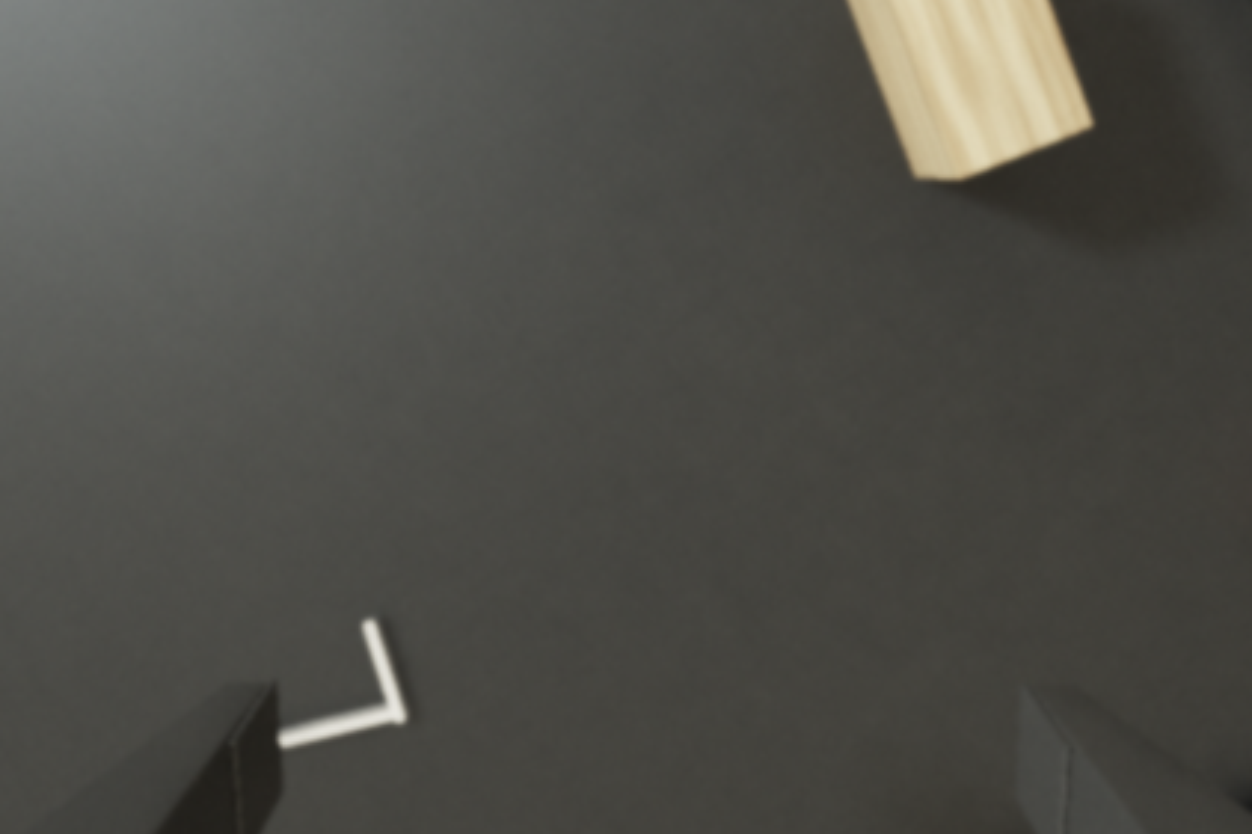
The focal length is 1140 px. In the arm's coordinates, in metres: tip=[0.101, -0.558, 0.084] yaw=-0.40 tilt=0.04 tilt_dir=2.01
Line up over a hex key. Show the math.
Hex key: at (360, 716)
Where the gripper would land: (659, 507)
Offset right in the image ≈ -0.074 m
Offset up in the image ≈ -0.053 m
Image right, in the arm's axes = (cos(yaw), sin(yaw)) = (cos(-0.40), sin(-0.40)) = (0.921, -0.389)
Image up, in the arm's axes = (-sin(yaw), cos(yaw)) = (0.389, 0.921)
Move = offset right · image right + offset up · image up = -0.074 · (0.921, -0.389) + (-0.053) · (0.389, 0.921) = (-0.089, -0.020) m
Goal = tip + move = (0.101, -0.558) + (-0.089, -0.020) = (0.012, -0.578) m
Length of the move = √((-0.089)² + (-0.020)²) = 0.091 m
Lined up before the move (within 0.02 m)? 0.091 ≥ 0.02, so no
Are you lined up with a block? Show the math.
Block: at (965, 46)
Where the gripper would land: (659, 507)
Offset right in the image ≈ 0.060 m
Offset up in the image ≈ 0.106 m
Image right, in the arm's axes = (cos(yaw), sin(yaw)) = (cos(-0.40), sin(-0.40)) = (0.921, -0.389)
Image up, in the arm's axes = (-sin(yaw), cos(yaw)) = (0.389, 0.921)
Move = offset right · image right + offset up · image up = 0.060 · (0.921, -0.389) + 0.106 · (0.389, 0.921) = (0.096, 0.074) m
Goal = tip + move = (0.101, -0.558) + (0.096, 0.074) = (0.197, -0.484) m
Length of the move = √(0.096² + 0.074²) = 0.121 m
Lined up (within 0.02 m)? 0.121 ≥ 0.02, so no
